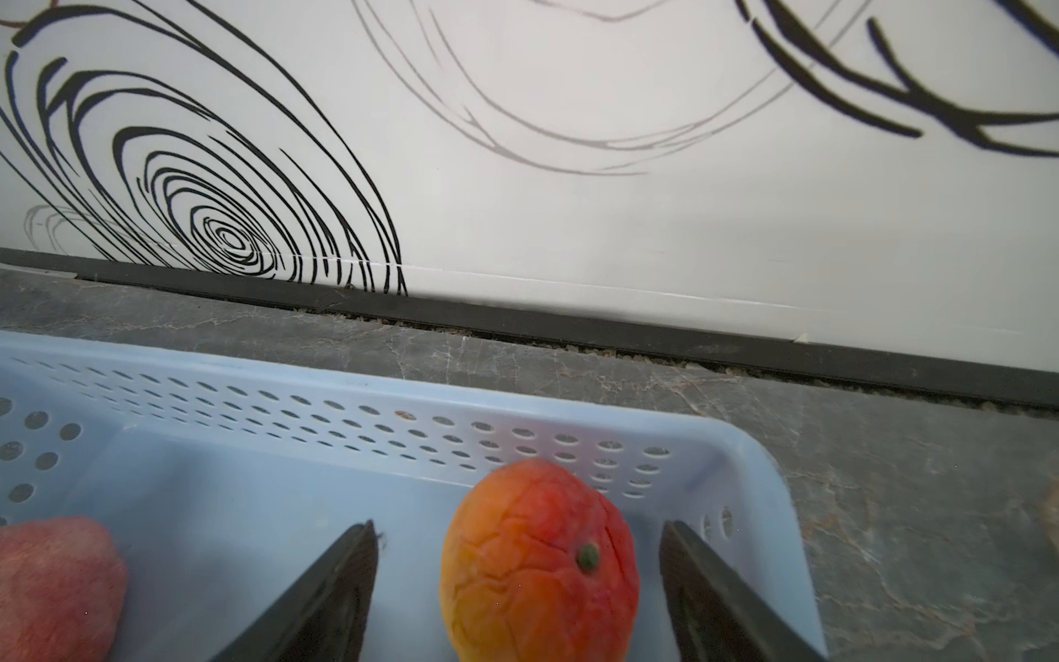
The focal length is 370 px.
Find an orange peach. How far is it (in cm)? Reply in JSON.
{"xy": [538, 555], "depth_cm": 9.6}
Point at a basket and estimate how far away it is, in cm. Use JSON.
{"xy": [226, 460], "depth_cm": 20.4}
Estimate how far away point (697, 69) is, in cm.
15.2
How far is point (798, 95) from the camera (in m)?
0.150
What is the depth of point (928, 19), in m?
0.127
